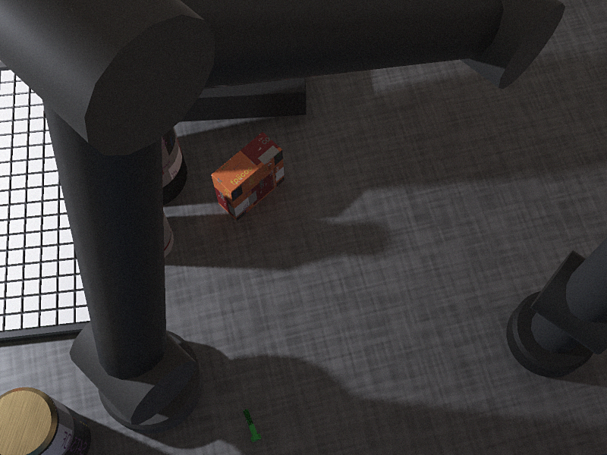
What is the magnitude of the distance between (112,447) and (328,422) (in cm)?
22.4

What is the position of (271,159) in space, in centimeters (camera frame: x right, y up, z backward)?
(-3.5, 7.5, -83.0)

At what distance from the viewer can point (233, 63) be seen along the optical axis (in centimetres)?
40.1

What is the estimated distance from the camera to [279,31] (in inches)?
16.32

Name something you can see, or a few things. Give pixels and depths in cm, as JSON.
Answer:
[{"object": "box", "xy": [249, 176], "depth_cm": 82.0}]

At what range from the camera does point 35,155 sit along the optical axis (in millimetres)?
899

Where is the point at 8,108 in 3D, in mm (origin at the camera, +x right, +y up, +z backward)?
(-361, 145, -925)

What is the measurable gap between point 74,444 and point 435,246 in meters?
0.439

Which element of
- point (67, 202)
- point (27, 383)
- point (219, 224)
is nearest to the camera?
point (67, 202)

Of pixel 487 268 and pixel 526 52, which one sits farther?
pixel 487 268

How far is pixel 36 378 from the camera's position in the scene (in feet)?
2.656

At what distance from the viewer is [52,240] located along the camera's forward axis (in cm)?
85.5

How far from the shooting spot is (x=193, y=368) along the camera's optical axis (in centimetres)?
71.8

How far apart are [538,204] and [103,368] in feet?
1.718

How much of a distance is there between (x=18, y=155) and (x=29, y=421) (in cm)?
35.7

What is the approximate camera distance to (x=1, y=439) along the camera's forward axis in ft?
2.183

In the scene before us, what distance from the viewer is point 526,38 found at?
56.9 centimetres

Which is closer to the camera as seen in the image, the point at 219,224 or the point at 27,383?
the point at 27,383
